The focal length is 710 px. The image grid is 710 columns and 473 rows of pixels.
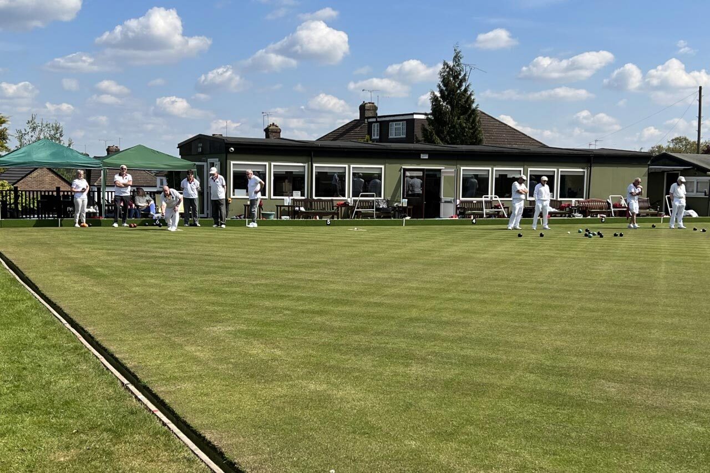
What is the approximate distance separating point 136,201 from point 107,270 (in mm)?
16640

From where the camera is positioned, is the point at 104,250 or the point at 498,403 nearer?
the point at 498,403

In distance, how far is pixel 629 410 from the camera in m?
4.81

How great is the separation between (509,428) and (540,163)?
2998 centimetres

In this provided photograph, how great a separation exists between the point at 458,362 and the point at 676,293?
517 centimetres

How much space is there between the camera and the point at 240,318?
7465 mm

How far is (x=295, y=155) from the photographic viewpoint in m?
28.9

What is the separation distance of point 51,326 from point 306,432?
3803 mm

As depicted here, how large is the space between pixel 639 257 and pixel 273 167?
679 inches

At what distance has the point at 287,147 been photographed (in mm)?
28391

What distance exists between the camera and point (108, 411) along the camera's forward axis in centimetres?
461

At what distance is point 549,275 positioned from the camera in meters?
11.3

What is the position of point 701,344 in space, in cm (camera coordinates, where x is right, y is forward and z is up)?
(327, 667, -102)

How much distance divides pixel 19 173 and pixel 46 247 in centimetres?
4280

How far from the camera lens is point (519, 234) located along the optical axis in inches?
779

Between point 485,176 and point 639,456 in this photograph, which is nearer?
point 639,456

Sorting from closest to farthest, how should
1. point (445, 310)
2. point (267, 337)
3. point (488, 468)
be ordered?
1. point (488, 468)
2. point (267, 337)
3. point (445, 310)

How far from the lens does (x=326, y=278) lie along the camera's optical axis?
408 inches

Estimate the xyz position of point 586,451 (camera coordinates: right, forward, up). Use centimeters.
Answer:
(134, 410, -125)

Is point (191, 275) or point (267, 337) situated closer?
point (267, 337)

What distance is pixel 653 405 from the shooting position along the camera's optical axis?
4930 millimetres

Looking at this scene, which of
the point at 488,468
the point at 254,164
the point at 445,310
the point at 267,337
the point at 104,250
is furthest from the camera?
the point at 254,164

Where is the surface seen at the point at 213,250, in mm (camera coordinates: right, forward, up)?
(-2809, 14023, -286)
